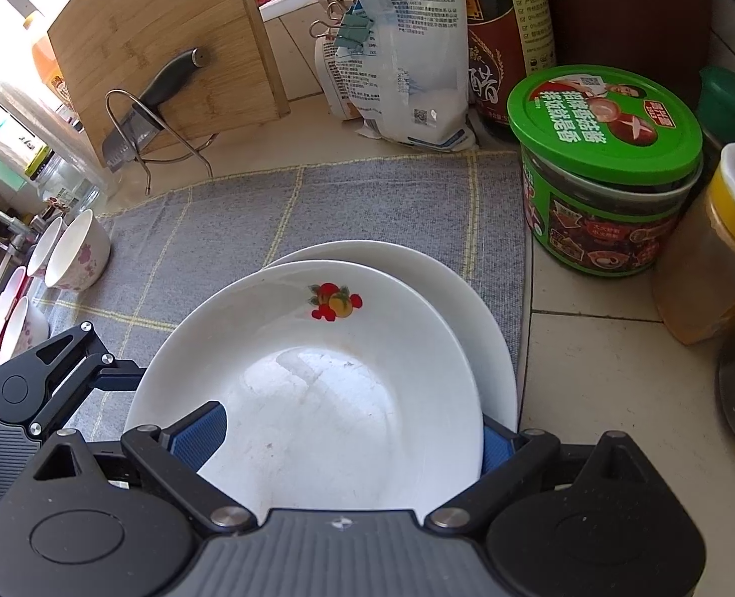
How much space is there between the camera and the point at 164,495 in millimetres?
61

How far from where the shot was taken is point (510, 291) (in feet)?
0.633

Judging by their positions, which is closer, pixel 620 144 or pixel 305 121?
pixel 620 144

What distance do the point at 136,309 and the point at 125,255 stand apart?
3.85 inches

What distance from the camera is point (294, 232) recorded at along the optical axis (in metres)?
0.272

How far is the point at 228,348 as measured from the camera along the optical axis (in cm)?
17.3

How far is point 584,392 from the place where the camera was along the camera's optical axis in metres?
0.157

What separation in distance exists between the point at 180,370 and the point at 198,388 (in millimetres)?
13

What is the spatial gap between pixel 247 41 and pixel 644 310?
0.319 meters

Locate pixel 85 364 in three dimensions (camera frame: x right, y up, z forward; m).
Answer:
(-0.156, -0.035, 0.161)

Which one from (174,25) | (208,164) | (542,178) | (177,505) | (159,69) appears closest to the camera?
(177,505)

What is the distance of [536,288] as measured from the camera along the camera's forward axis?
18.9 cm

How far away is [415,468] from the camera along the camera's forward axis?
0.126 m

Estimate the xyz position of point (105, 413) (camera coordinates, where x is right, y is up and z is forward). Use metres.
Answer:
(-0.236, -0.101, 0.264)

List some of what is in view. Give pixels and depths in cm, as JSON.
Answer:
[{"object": "grey checked mat", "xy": [234, 229], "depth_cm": 30.2}, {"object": "wooden board", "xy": [164, 58], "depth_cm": 25.7}]

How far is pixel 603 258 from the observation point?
0.160 meters

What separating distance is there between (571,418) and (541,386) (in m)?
0.023

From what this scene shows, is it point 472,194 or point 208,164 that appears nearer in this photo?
point 472,194
